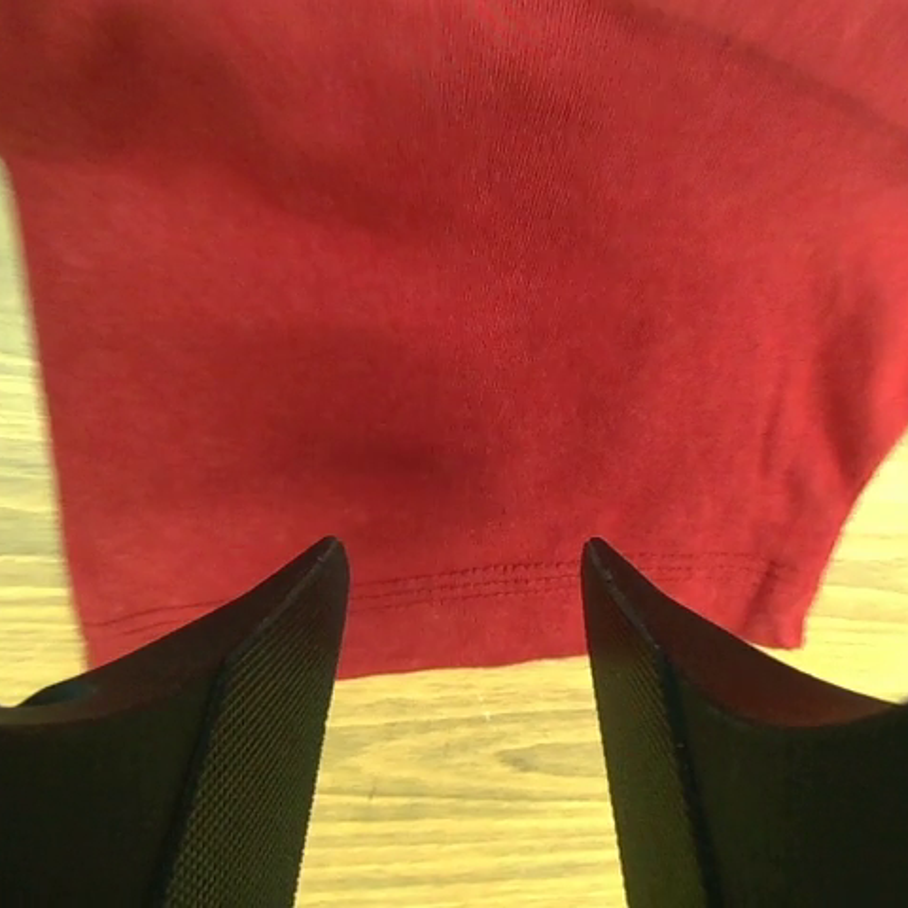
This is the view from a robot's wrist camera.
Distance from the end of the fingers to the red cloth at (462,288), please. Around 55 mm, I'd say.
